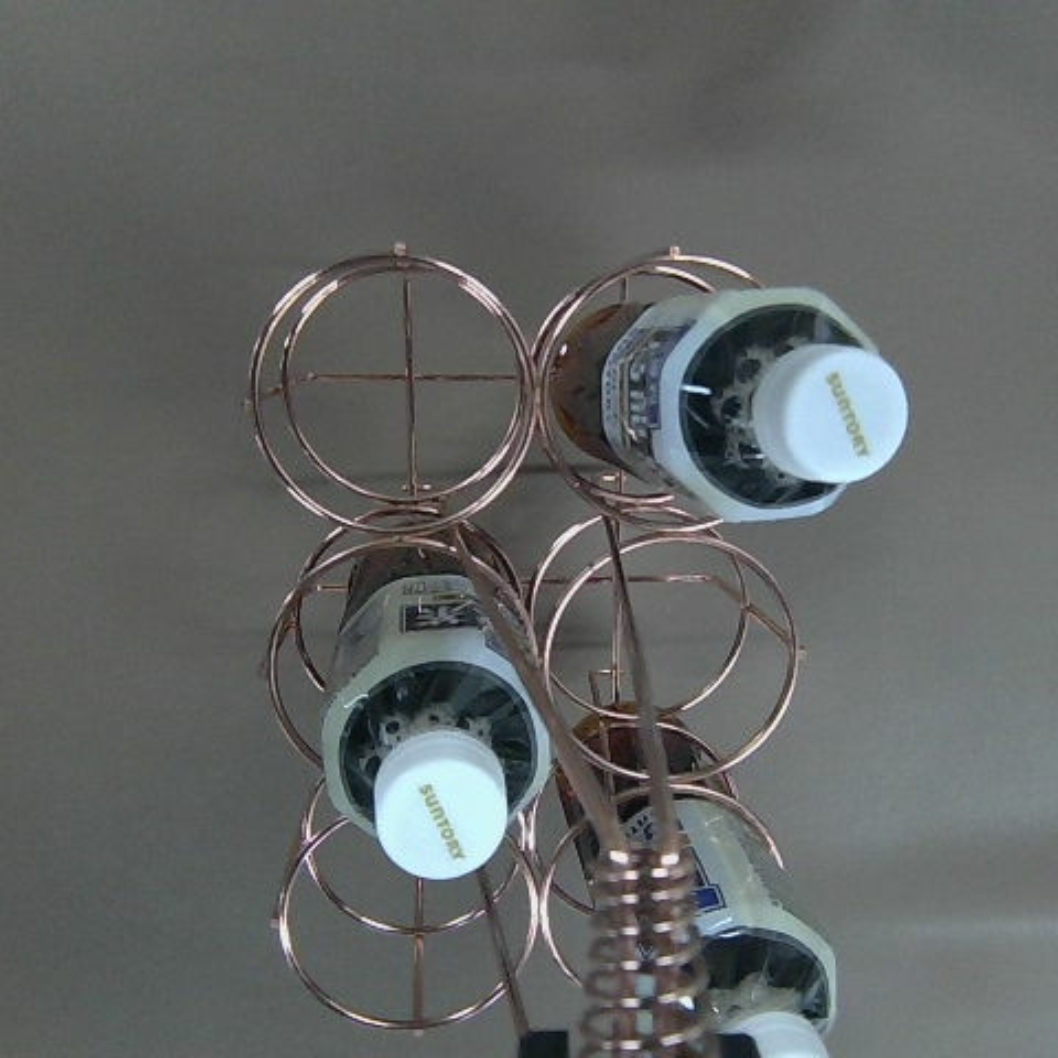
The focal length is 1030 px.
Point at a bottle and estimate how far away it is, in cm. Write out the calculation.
Position in the image: (752, 402)
Endpoints: (722, 291), (738, 520)
Size in the image = √((738 − 722)² + (520 − 291)²) = 230 px
Physical size ≈ 6.5 cm
Depth = focal length × physical size ÷ size in the image = 1030 × 6.5 ÷ 230 = 29.1 cm
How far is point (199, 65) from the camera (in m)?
0.457
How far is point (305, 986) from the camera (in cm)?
54.9
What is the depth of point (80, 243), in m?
0.471
